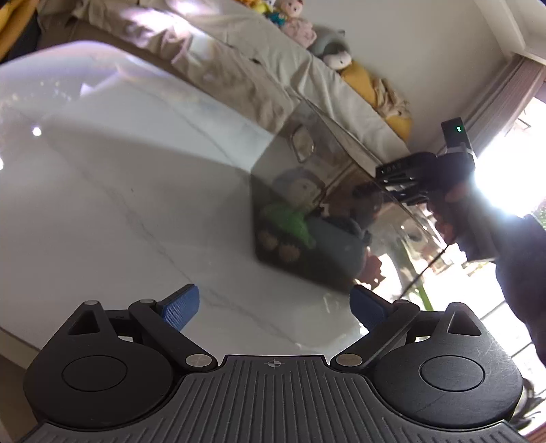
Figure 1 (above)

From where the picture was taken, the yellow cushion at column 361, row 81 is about 58.5 in away.
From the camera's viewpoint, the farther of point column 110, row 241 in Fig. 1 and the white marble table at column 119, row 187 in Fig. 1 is the white marble table at column 119, row 187 in Fig. 1.
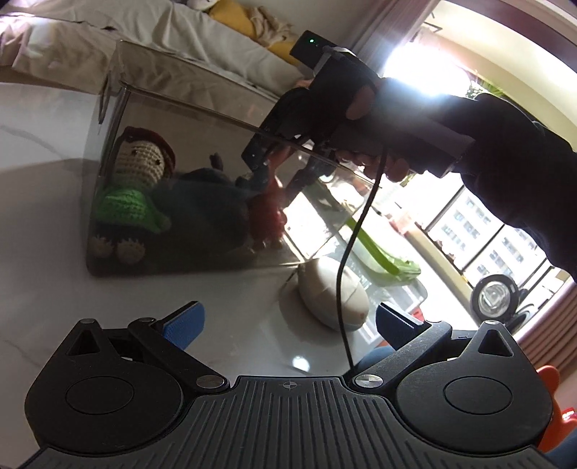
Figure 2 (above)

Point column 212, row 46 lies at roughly 47.8 in from the camera.
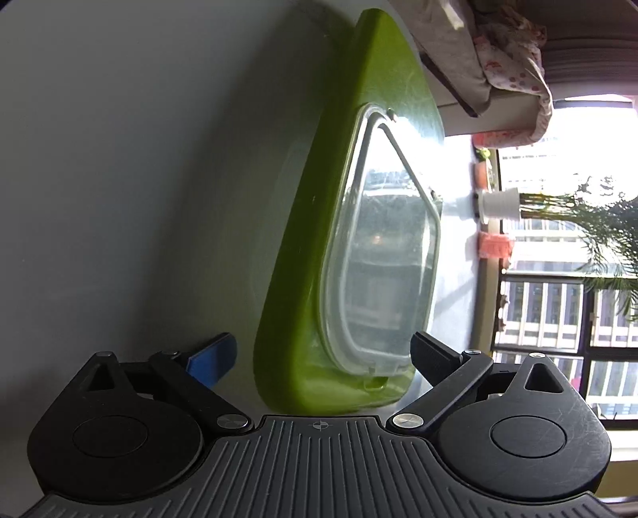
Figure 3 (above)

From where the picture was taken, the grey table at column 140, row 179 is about 4.5 in away.
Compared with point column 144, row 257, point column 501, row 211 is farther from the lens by 82.3 in.
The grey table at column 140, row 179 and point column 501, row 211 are 106.7 in apart.
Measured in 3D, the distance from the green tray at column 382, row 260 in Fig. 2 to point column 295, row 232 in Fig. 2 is 11.6 in.
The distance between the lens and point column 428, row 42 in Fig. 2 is 98.7 in.
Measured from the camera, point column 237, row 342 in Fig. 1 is 7.9 in away.
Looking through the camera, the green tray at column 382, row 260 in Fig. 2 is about 20.7 in away.
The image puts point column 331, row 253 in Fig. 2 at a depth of 18.4 in.
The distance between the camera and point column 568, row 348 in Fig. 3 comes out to 72.6 in.
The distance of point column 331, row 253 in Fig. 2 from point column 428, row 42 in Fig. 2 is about 149.6 in.
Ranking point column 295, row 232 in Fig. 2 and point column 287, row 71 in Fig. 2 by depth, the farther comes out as point column 287, row 71 in Fig. 2.
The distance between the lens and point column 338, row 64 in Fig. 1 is 56.4 in.
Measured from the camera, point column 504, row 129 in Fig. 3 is 39.9 in away.
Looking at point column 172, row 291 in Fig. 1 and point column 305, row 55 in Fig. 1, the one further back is point column 305, row 55 in Fig. 1.
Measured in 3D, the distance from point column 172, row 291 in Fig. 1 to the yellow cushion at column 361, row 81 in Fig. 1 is 71.3 in.
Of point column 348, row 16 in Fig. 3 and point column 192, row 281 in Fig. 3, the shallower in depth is point column 192, row 281 in Fig. 3.
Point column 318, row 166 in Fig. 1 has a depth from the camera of 10.1 in.
